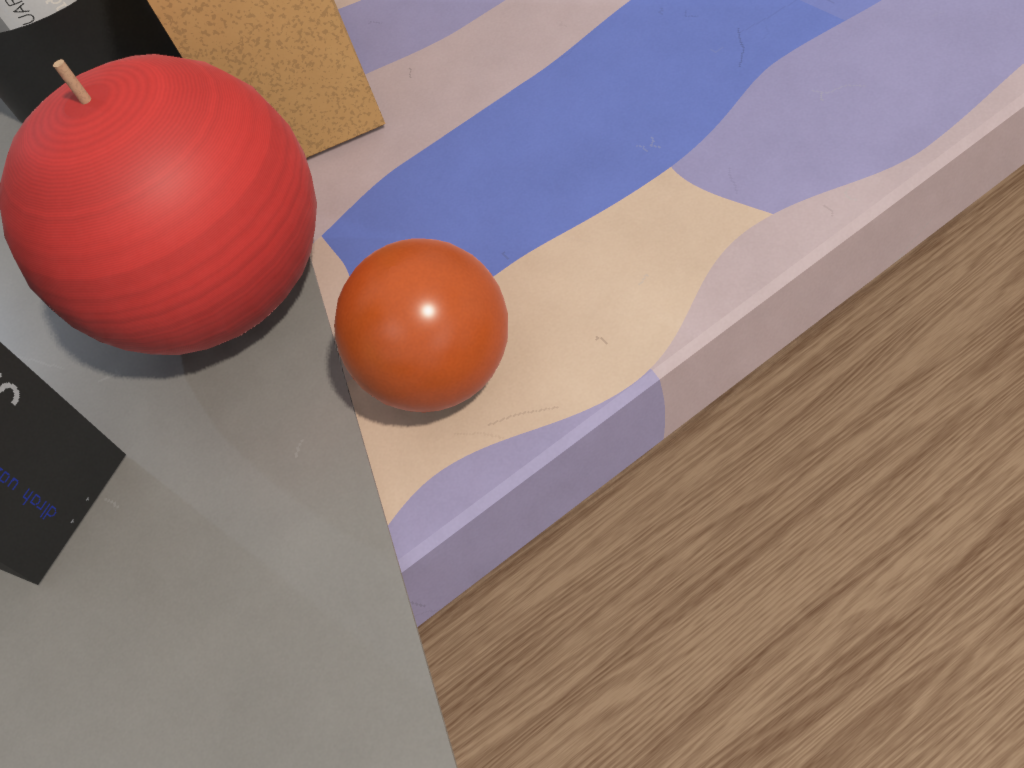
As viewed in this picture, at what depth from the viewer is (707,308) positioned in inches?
9.09

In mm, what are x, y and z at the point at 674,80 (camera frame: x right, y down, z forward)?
(47, -88, 279)

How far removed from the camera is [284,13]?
10.24 inches

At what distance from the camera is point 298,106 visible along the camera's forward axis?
0.926 feet

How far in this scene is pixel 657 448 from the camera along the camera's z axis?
0.963 meters

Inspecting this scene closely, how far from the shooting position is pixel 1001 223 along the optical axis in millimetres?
1016

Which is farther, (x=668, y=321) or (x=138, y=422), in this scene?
(x=138, y=422)

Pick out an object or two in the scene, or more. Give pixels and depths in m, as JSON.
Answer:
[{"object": "ball", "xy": [421, 325], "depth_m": 0.203}]

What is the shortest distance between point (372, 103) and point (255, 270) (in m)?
0.087

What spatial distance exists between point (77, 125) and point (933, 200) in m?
0.208

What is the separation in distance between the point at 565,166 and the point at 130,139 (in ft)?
0.378

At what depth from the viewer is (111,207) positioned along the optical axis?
20.8 centimetres

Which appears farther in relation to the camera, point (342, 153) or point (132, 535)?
point (342, 153)

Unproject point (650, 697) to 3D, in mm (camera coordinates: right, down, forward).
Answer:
(119, 269, 829)

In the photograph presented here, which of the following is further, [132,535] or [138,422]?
[138,422]

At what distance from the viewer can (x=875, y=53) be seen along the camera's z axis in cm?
26.6

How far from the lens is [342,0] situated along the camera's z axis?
1.131 ft

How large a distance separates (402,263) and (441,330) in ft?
0.057
